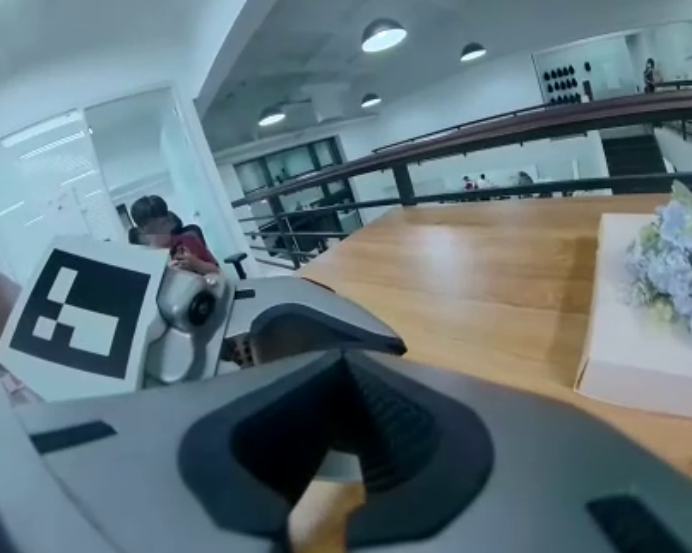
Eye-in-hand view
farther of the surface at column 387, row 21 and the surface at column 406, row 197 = the surface at column 387, row 21
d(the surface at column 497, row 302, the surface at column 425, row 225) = 16.3 inches
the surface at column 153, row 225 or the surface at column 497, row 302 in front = the surface at column 497, row 302
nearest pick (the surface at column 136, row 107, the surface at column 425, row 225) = the surface at column 425, row 225
